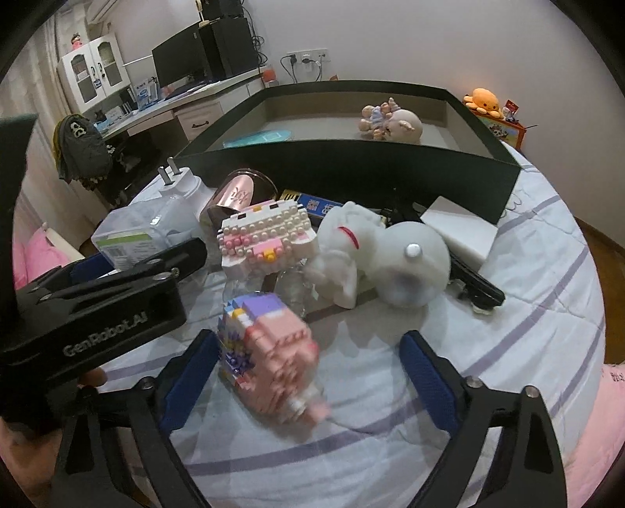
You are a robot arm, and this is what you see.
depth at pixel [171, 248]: 11.0cm
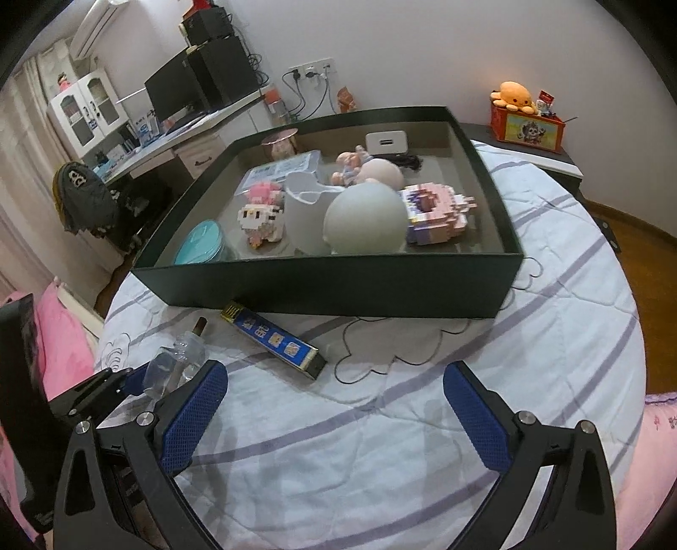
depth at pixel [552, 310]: 12.4cm
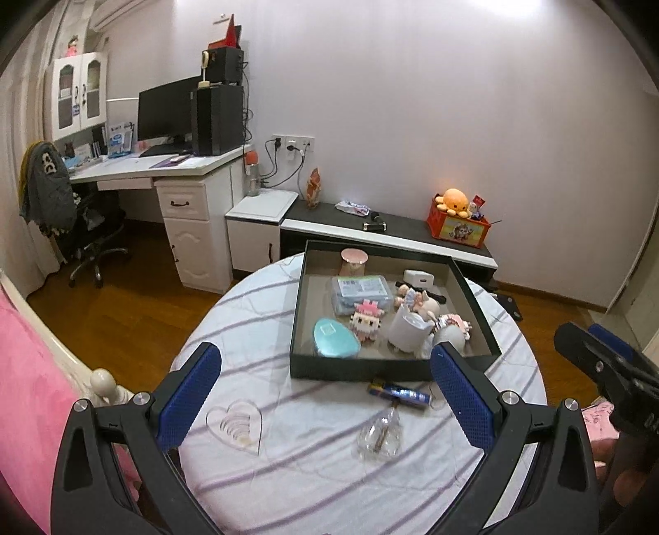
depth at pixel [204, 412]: 23.3cm
